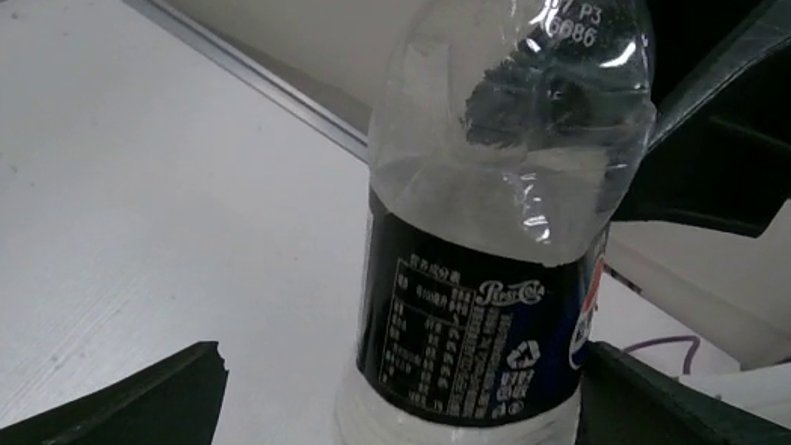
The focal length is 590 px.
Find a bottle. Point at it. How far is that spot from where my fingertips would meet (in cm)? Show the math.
Where the fingertips would meet: pixel (399, 353), depth ≈ 14.9 cm
Bottle: pixel (513, 118), depth ≈ 9.7 cm
Forward = object depth - fingertip depth = 9.7 - 14.9 = -5.2 cm
Right of the fingertips ≈ 2.1 cm
Down from the fingertips ≈ -4.4 cm
Total distance = √(forward² + right² + down²) = √((-5.2)² + 2.1² + (-4.4)²) = 7.1 cm
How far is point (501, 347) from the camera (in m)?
0.11
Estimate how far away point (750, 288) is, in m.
0.75
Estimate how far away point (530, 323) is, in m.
0.11
